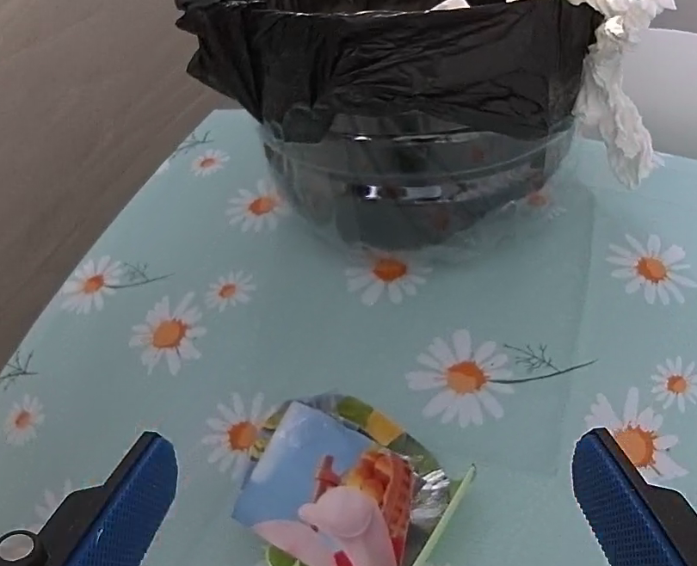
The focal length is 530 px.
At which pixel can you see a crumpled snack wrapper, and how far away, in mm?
(353, 517), 209 mm

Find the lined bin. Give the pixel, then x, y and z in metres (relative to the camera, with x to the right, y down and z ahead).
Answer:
[422, 65], at (0.032, -0.096, 0.219)

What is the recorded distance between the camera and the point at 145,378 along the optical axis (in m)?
0.34

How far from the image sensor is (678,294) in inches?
11.99

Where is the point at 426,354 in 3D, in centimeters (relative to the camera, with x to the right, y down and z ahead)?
(4.6, 4.3, 31.2)

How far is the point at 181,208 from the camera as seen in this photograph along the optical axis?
451mm

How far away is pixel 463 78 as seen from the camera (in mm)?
223

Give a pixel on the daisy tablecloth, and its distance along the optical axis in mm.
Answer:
[542, 323], 311 mm

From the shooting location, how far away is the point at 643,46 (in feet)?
1.43

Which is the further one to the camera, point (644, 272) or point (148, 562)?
point (644, 272)

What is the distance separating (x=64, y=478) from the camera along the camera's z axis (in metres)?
0.29

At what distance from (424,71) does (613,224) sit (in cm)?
21.6

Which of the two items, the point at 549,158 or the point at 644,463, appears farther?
the point at 549,158

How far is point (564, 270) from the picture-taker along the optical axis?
1.102 feet

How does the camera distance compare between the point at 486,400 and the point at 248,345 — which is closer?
the point at 486,400

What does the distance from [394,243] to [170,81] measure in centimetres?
60.8

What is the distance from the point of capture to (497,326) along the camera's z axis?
1.037 feet

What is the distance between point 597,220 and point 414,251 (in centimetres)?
14.1

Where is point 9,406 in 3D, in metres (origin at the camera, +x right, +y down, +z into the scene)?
(-0.259, 0.092, 0.336)
